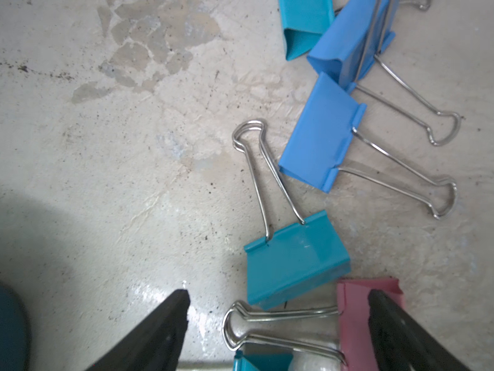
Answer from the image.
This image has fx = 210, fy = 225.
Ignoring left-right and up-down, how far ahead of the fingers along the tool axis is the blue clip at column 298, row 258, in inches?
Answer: 0.6 inches
